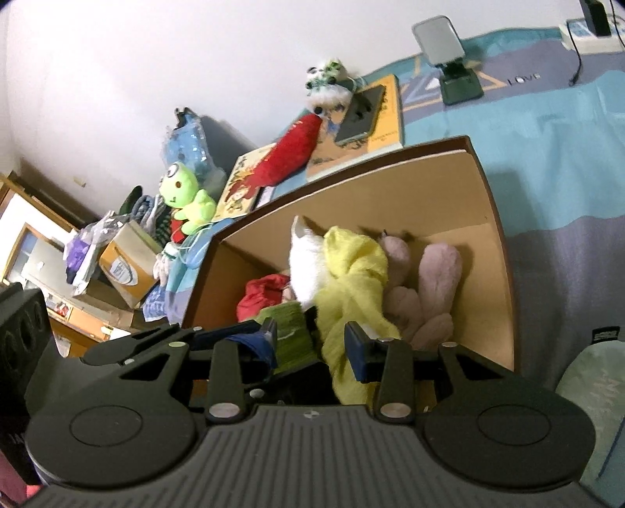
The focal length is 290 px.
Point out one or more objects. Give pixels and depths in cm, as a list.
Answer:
- pink plush (434, 289): 22.5 cm
- green cloth (289, 332): 22.5 cm
- red plush (289, 152): 51.5 cm
- yellow towel (351, 281): 19.9 cm
- red cloth (261, 293): 31.5 cm
- white plush (305, 269): 26.5 cm

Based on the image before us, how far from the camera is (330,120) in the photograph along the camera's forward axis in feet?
1.783

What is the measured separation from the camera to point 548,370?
15.2 centimetres

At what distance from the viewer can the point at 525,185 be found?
0.236 metres

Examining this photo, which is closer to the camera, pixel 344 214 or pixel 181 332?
pixel 181 332

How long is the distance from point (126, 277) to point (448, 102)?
34.56 inches

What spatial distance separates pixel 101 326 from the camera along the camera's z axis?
305.3cm

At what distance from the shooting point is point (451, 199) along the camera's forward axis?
0.242 metres

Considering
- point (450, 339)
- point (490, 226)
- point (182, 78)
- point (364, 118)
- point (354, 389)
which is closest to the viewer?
point (354, 389)

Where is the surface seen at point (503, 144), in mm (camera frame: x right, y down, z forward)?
(226, -132, 273)

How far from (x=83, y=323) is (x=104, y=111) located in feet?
11.187

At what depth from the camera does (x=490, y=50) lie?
0.359 meters

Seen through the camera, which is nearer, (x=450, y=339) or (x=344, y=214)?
(x=450, y=339)

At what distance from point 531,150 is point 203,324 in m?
0.428

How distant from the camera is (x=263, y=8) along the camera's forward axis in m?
0.413

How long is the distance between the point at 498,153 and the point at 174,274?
68.0cm

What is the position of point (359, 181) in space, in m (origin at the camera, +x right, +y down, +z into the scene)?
(0.042, -0.068, 0.260)

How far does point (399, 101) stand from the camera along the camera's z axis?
1.488 feet
